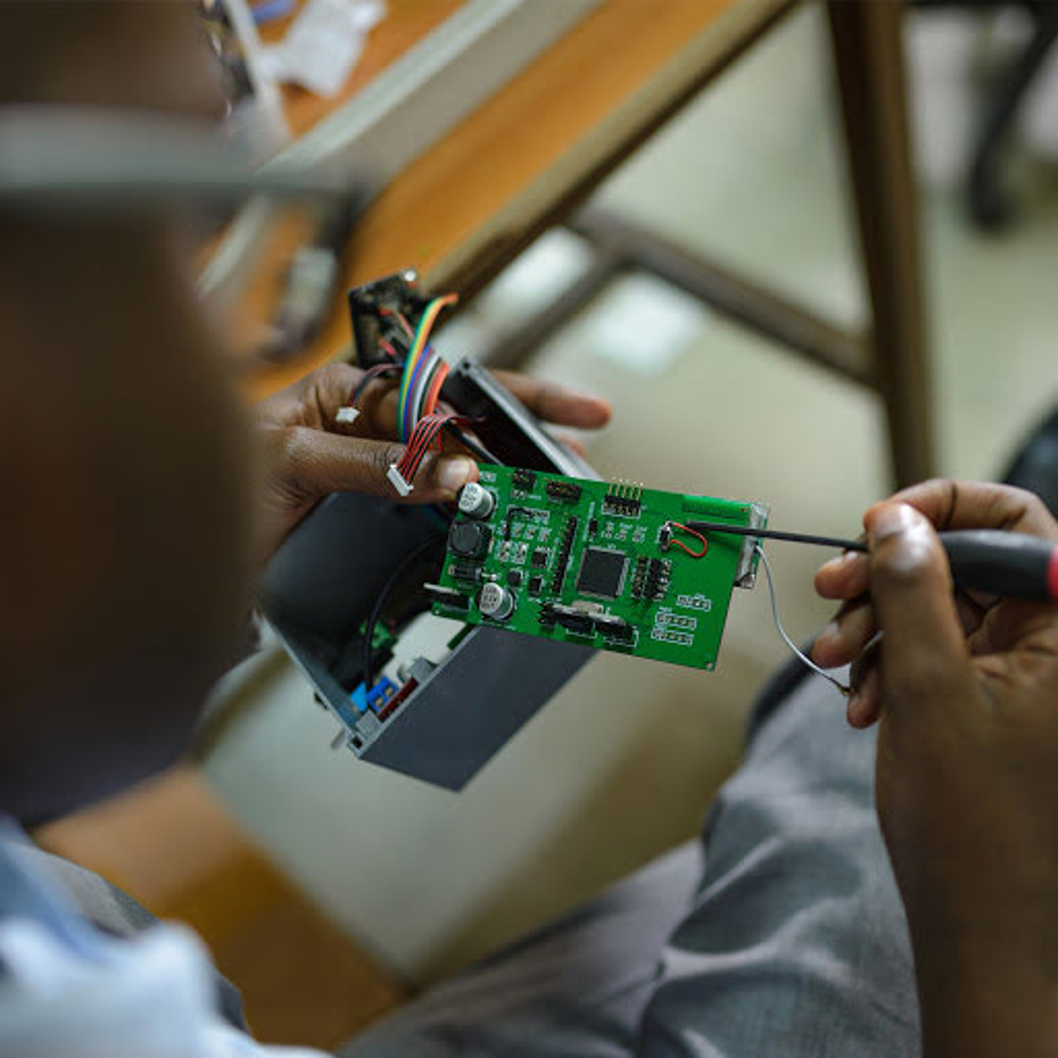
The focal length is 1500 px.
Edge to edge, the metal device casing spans 4 inches.
